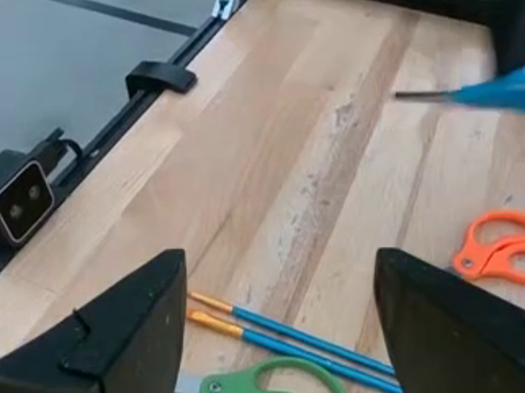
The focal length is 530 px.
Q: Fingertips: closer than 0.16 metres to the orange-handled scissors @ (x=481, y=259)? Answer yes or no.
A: No
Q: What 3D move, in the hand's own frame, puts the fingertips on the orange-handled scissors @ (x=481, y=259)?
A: Right 0.154 metres, down 0.115 metres and forward 0.208 metres
